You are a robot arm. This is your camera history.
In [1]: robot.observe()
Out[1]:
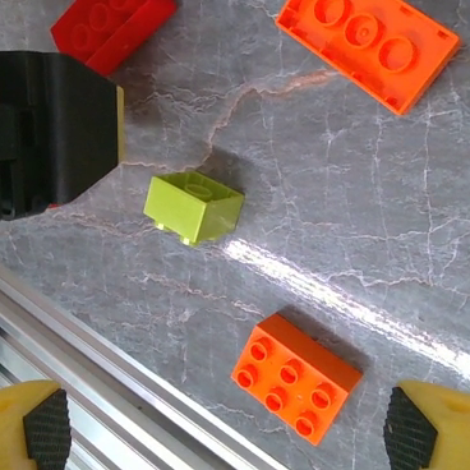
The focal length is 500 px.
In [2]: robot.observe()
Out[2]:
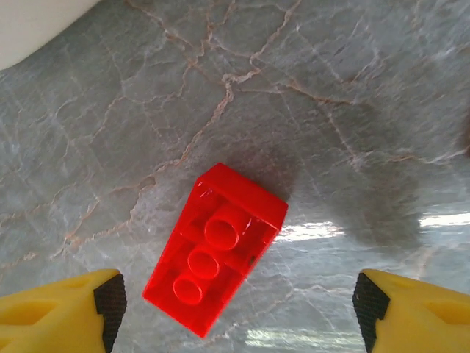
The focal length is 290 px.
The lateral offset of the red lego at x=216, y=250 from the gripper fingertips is 8 mm left.
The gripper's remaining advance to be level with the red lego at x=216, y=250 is 12 mm.
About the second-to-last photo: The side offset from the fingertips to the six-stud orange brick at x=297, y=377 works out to 30 mm right.
